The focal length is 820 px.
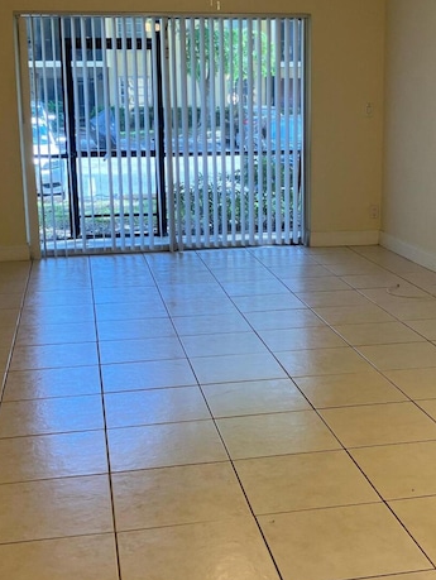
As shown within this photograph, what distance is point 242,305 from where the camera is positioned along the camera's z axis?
545 cm

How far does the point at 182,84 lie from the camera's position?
7058mm

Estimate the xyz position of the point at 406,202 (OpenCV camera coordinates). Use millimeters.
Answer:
(1602, -742, 6888)

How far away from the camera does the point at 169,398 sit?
3.82 m

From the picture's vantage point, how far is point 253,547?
8.42 ft

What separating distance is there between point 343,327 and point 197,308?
1.01 m

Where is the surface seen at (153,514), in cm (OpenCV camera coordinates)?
(-21, 75, 279)

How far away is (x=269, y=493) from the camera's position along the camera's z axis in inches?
114

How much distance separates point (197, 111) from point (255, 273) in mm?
1680

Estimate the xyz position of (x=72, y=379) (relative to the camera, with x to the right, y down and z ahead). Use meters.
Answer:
(-0.72, 0.44, 4.11)

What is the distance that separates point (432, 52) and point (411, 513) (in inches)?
173

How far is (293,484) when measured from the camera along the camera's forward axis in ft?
9.73

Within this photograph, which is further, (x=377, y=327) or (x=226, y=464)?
(x=377, y=327)

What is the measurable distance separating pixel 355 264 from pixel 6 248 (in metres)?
2.95

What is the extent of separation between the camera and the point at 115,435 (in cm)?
343

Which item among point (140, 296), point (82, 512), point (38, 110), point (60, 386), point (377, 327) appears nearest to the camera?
point (82, 512)

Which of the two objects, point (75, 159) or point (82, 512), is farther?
point (75, 159)

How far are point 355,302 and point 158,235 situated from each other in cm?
250

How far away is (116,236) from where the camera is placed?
7.31m

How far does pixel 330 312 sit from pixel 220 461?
225 cm

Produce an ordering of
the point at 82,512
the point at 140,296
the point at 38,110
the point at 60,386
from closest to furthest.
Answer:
the point at 82,512 < the point at 60,386 < the point at 140,296 < the point at 38,110

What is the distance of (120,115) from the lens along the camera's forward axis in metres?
7.06

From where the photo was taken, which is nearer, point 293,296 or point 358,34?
point 293,296
